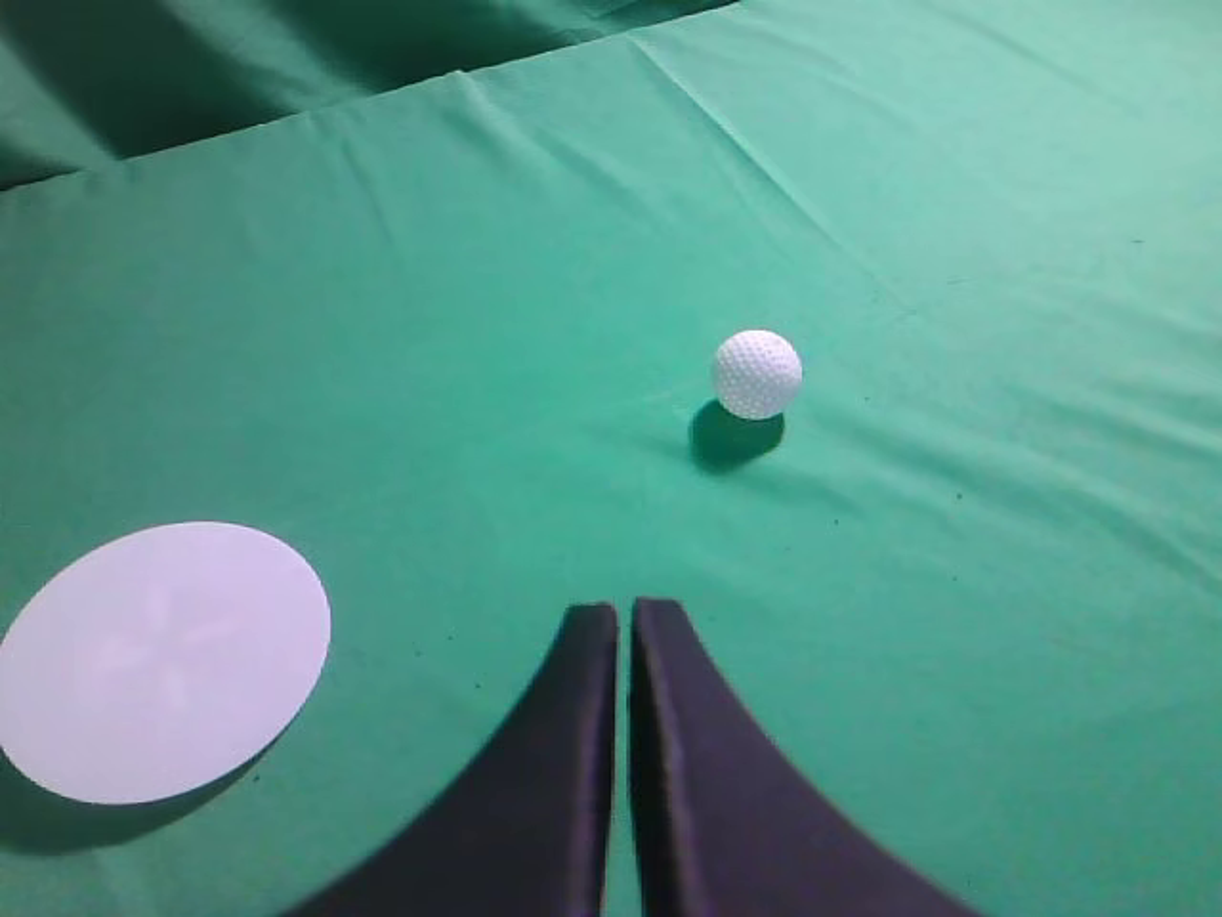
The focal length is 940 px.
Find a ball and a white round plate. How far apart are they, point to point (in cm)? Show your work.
Ball: pixel (757, 363), depth: about 40.3 cm
White round plate: pixel (167, 654), depth: about 35.7 cm
Difference in the image plane: about 25.6 cm
Depth difference = 40.3 - 35.7 = 4.6 cm
Distance = sqrt(difference in the image plane^2 + depth difference^2) = sqrt(25.6^2 + 4.6^2) = 26.0 cm
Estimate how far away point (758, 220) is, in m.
0.537
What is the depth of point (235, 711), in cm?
34.2
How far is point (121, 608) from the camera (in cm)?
37.0
